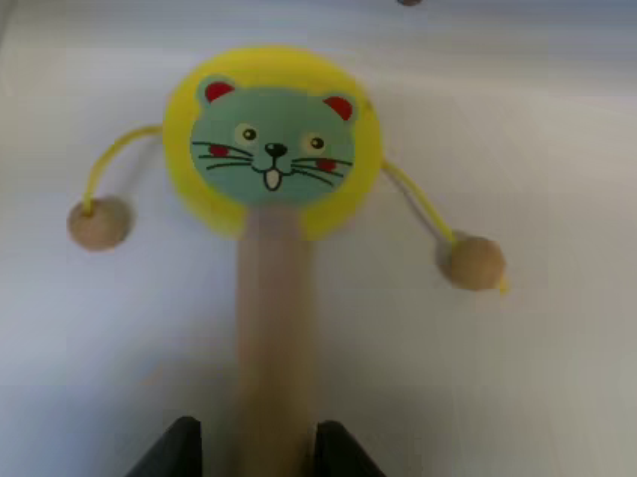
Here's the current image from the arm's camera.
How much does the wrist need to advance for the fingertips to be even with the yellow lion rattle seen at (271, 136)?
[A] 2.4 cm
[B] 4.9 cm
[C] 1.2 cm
A
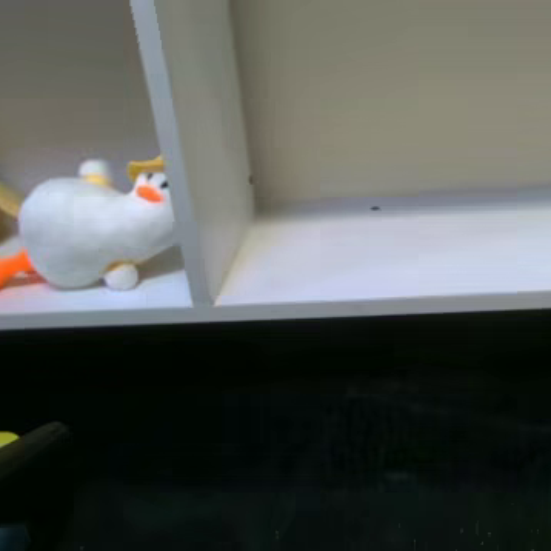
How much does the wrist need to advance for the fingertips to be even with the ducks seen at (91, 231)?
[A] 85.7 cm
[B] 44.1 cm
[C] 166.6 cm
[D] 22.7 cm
D
